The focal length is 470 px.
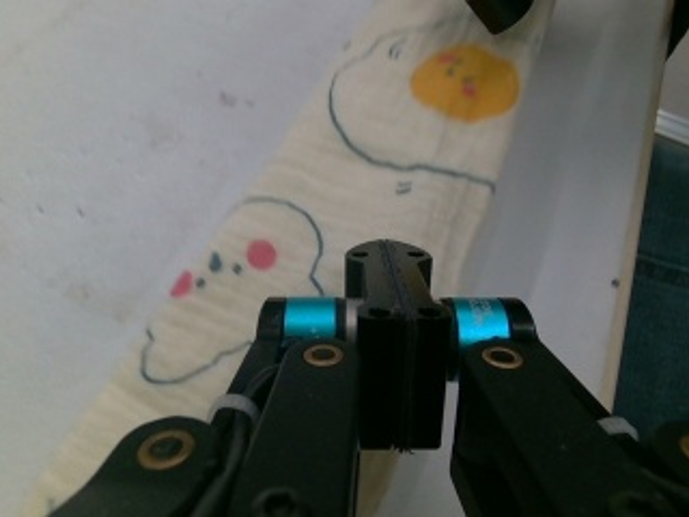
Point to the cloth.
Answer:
[313,184]

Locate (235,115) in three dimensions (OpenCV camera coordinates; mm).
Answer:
(-44, -58, 189)

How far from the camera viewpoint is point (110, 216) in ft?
0.532

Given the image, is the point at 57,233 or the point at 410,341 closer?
the point at 410,341

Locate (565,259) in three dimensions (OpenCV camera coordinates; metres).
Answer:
(0.077, 0.000, 0.163)

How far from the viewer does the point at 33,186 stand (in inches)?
6.59

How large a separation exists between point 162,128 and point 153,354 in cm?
9.6

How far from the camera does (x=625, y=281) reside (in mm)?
161

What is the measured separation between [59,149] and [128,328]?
0.084m

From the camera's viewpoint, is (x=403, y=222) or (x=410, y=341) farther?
(x=403, y=222)

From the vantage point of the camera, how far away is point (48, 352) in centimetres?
13.7

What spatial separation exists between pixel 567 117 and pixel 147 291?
180mm

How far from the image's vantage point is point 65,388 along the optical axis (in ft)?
0.434

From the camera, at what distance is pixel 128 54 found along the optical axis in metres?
0.206

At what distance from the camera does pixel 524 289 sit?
15.6cm

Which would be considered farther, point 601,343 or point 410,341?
point 601,343

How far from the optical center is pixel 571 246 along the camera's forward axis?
0.166m

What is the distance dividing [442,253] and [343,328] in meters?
0.074
